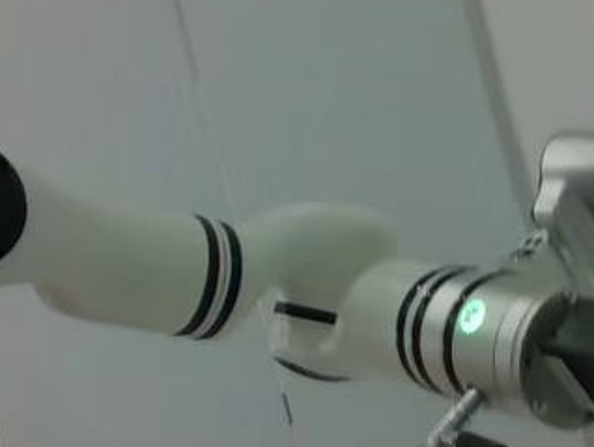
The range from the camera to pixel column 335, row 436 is 149 cm.
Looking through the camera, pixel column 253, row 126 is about 156 cm away.
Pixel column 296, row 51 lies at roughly 157 cm from the camera.
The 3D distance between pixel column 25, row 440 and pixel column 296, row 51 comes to 63 cm.
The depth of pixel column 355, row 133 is 155 cm.
